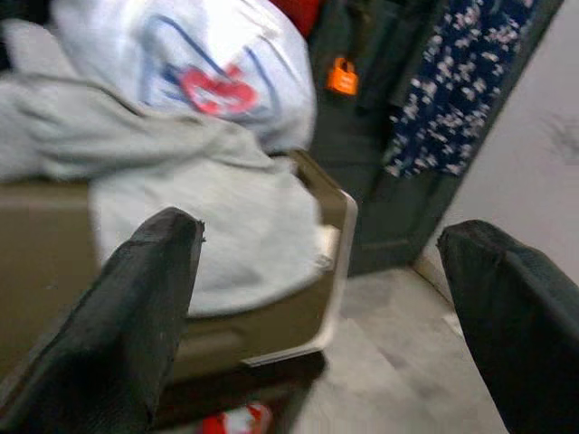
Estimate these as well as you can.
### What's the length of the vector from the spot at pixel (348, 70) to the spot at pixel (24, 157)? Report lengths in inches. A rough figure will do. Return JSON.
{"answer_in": 28}

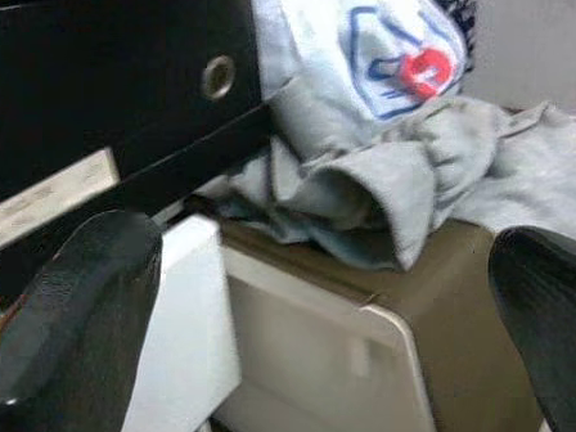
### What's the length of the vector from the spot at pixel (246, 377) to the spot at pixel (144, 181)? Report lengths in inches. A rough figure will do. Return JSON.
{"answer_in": 9}

